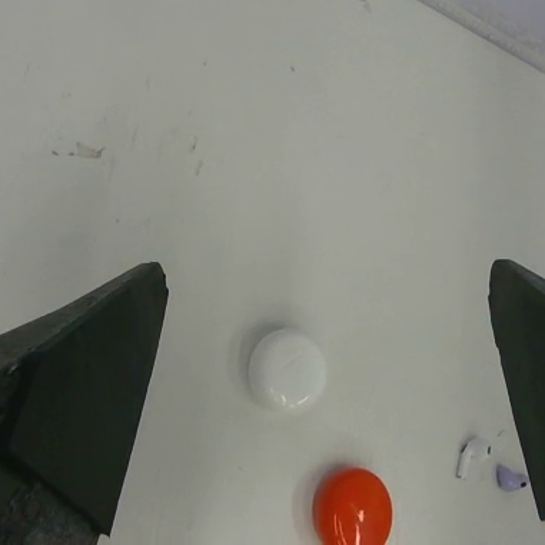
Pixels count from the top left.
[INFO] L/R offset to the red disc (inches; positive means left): -0.5
